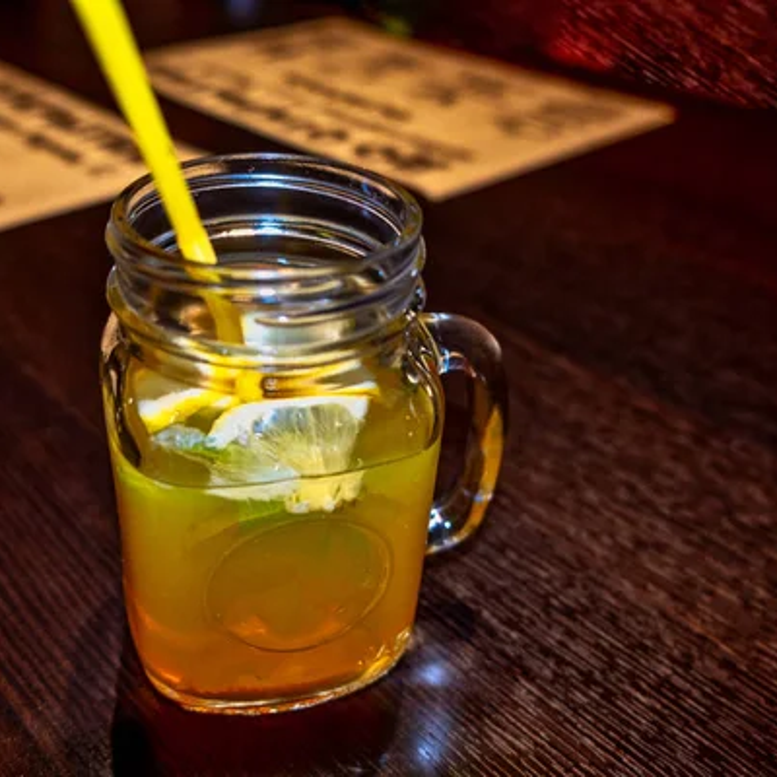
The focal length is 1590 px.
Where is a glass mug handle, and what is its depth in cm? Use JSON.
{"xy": [482, 426], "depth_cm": 40.1}
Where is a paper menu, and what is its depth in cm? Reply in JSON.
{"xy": [395, 101], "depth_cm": 75.0}
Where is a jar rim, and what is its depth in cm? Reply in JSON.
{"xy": [280, 168], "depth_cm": 38.5}
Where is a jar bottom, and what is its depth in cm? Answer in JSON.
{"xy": [288, 700], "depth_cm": 37.4}
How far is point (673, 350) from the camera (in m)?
0.514
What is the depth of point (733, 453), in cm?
45.9
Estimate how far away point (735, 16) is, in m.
0.602
